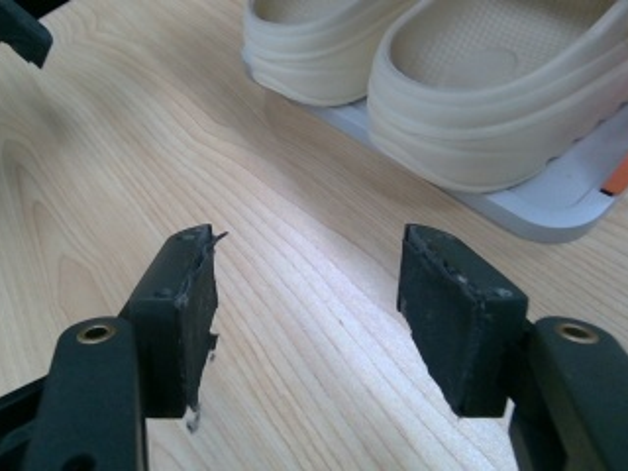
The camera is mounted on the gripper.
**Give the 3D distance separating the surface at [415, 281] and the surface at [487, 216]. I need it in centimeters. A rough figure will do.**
13

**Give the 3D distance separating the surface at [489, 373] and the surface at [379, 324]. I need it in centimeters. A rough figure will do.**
11

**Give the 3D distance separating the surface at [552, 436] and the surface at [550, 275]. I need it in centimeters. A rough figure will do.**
14

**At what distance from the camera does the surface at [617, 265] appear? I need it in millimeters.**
186

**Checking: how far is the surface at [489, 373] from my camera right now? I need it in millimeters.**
77

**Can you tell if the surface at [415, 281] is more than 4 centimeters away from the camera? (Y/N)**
Y

